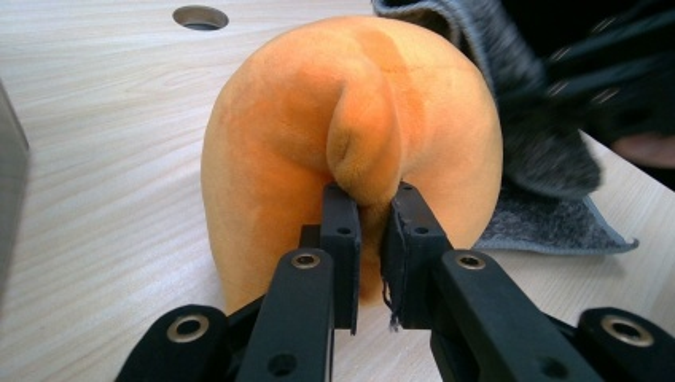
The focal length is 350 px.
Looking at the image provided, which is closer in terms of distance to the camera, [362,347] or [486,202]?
[486,202]

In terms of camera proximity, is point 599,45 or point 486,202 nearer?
point 486,202

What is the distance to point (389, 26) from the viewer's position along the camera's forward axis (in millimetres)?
104

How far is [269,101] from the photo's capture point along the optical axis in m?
0.097

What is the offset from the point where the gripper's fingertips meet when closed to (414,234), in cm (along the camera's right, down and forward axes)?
(0.8, 0.2, -3.6)

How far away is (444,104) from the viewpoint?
10.1cm

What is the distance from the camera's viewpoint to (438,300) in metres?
0.074

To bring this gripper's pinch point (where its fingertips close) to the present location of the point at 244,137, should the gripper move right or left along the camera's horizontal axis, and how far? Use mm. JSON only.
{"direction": "left", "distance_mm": 37}

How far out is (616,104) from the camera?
13.1cm

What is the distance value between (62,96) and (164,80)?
0.209 ft

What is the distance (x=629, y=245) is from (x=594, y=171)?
102mm

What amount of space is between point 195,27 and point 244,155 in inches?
11.38

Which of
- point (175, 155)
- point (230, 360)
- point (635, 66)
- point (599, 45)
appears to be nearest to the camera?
point (230, 360)

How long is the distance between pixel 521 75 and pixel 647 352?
14.7 cm

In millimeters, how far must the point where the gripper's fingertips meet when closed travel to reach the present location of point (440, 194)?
26

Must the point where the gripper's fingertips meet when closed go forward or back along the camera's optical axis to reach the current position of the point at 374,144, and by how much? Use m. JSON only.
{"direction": "back", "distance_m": 0.026}

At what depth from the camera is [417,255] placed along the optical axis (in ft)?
0.255

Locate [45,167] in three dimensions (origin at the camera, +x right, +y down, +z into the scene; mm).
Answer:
(-160, -13, 187)

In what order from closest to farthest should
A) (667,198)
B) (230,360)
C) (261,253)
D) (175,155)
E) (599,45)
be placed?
1. (230,360)
2. (261,253)
3. (599,45)
4. (175,155)
5. (667,198)

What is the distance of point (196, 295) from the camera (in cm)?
16.2

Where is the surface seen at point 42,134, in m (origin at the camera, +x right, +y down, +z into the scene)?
(-0.173, -0.033, 0.201)

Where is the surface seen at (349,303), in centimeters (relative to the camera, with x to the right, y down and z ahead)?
(0.3, 2.7, 8.2)

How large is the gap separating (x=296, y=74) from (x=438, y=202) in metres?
0.063

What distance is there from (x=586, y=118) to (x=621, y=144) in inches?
0.63

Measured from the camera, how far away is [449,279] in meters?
0.068

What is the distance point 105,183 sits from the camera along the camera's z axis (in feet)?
0.622
